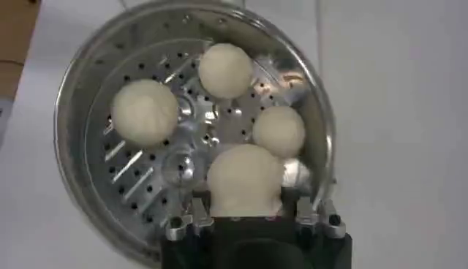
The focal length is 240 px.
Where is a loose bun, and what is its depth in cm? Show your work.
Position in the image: (144, 113)
Opposite edges: (115, 97), (175, 127)
Size in the image = sqrt((175 - 115)^2 + (127 - 97)^2) = 67 px
Real size: about 7.2 cm
Distance = focal length * real size / size in the image = 240 * 7.2 / 67 = 25.8 cm
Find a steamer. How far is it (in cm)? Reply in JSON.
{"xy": [74, 95], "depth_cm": 22.0}
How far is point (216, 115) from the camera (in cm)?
32.6
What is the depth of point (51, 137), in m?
0.397
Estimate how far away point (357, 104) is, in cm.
55.8
